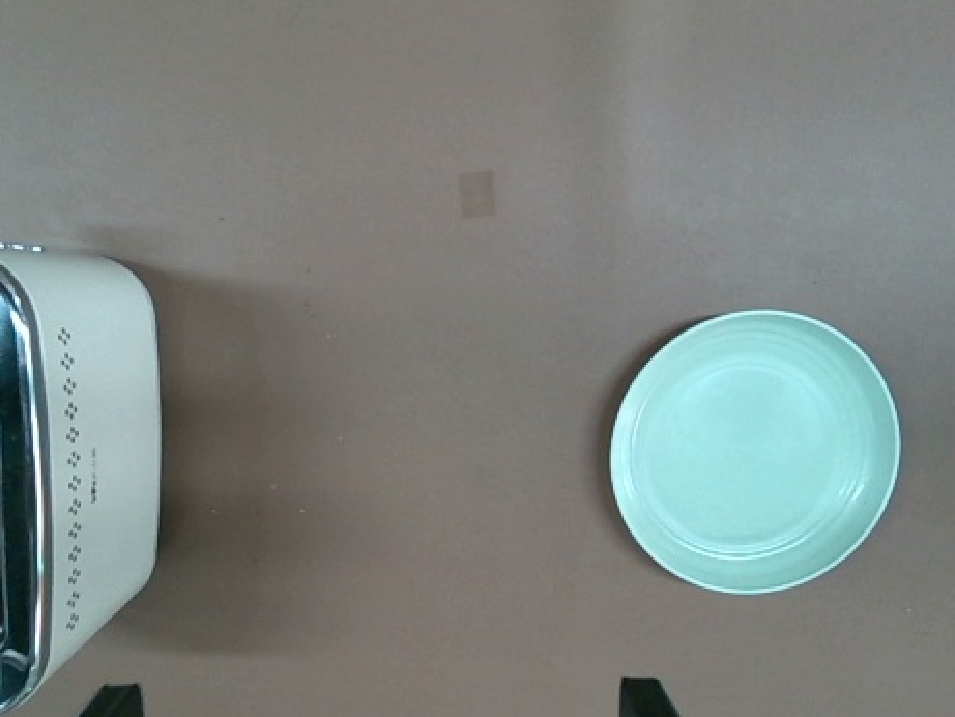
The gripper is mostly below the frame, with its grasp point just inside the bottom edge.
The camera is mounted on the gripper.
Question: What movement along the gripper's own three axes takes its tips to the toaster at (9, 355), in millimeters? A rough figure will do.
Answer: 198 to the left, 62 up, 228 forward

